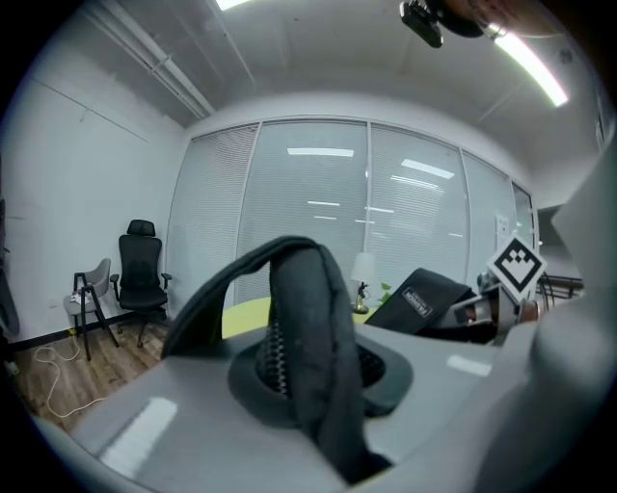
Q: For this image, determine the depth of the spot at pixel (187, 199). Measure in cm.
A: roughly 133.1 centimetres
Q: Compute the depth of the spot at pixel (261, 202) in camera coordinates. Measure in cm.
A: roughly 121.9 centimetres
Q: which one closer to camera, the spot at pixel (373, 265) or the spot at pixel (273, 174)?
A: the spot at pixel (373, 265)
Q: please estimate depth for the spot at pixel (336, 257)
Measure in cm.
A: roughly 112.9 centimetres
